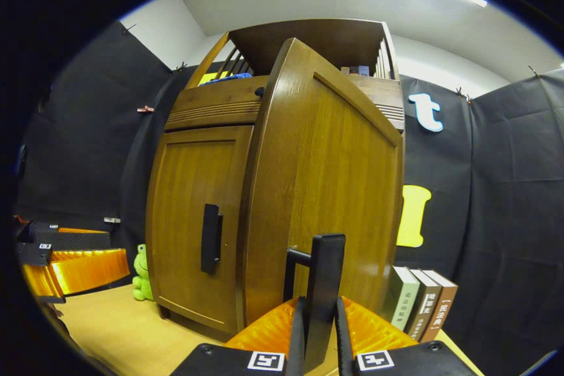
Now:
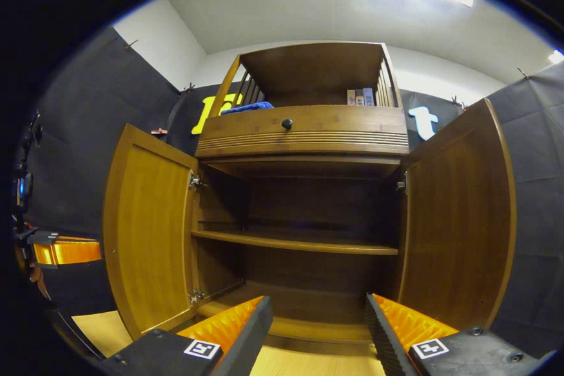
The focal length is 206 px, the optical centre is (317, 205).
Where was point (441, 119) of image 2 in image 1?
[444, 108]
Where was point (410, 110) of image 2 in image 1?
[411, 96]
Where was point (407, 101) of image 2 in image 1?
[407, 87]
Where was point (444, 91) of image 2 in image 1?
[448, 81]
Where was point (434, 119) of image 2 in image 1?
[435, 107]
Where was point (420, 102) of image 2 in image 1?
[422, 89]
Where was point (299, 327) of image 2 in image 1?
hidden
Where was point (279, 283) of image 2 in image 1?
hidden
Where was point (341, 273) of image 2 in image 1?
hidden
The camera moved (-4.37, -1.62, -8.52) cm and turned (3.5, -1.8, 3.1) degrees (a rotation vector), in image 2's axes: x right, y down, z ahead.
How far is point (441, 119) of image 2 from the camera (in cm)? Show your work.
Same point in image 1: (444, 108)
Lens distortion: too large to triangulate
Depth ≈ 103.8 cm
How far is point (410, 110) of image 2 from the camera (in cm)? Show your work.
Same point in image 1: (411, 96)
Lens distortion: too large to triangulate
Depth ≈ 104.4 cm
